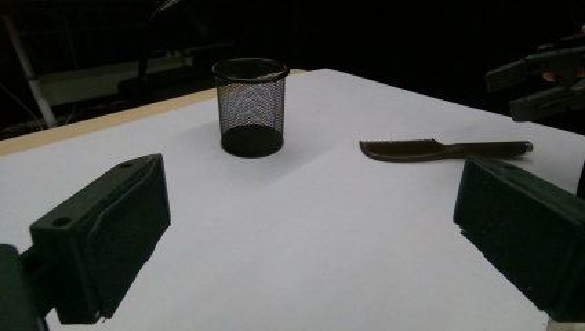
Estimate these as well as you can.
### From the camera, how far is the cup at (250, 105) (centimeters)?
Roughly 33 centimeters from the viewpoint.

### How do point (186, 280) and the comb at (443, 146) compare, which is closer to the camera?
Point (186, 280) is nearer the lens.

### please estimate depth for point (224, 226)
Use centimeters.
Close to 27 centimeters.

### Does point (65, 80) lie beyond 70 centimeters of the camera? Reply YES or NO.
YES

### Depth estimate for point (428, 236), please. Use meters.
That's 0.27 meters.

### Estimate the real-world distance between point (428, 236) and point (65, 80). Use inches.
They're about 67 inches apart.

